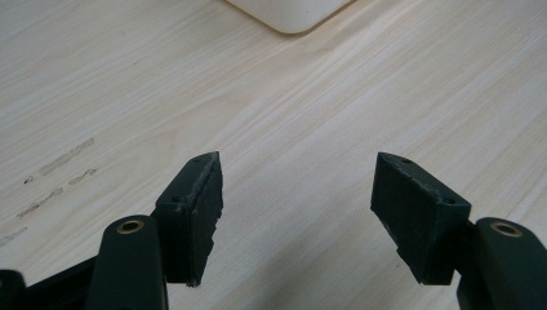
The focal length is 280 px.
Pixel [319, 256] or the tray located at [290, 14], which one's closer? pixel [319, 256]
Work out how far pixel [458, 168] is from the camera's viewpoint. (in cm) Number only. 15.6
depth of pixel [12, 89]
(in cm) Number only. 24.3
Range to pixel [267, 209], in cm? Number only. 15.7
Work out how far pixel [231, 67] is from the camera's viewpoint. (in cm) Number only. 22.1
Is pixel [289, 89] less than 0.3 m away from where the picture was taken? Yes.
